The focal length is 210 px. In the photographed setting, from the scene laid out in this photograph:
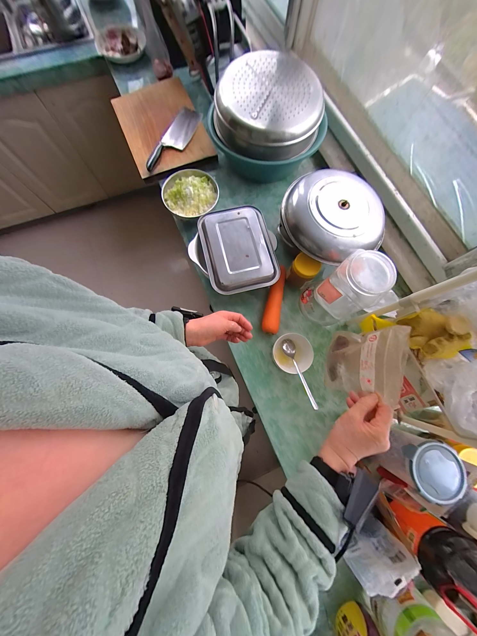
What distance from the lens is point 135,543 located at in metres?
0.107

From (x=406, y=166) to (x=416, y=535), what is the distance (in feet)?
3.019

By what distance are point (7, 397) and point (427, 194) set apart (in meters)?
0.913

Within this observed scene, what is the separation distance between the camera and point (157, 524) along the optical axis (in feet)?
0.389

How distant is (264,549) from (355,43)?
1.283 meters

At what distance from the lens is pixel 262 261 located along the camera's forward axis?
1.899 feet

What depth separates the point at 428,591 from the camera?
47.8 centimetres

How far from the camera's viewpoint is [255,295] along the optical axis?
66.6cm

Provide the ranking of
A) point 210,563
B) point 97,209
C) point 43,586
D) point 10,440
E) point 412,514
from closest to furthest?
point 43,586
point 10,440
point 210,563
point 412,514
point 97,209

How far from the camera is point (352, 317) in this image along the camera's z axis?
2.070 ft

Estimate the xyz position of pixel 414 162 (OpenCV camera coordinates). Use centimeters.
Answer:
(50.6, -44.7, 61.5)

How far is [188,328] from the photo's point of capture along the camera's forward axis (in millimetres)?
426

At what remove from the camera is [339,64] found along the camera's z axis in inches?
28.41

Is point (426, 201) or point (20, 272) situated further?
point (426, 201)

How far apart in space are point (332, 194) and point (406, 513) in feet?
2.488

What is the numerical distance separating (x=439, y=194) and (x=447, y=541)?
0.792m

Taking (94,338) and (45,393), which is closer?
(45,393)

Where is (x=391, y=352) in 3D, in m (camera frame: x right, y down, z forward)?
(0.260, 0.058, 0.363)

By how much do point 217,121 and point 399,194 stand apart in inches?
23.82

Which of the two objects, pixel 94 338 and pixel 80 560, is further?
pixel 94 338

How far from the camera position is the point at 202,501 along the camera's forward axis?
0.180m

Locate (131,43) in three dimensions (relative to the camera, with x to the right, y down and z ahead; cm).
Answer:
(-43.9, -113.0, 87.9)

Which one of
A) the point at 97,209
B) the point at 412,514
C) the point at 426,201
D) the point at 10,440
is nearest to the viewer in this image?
the point at 10,440
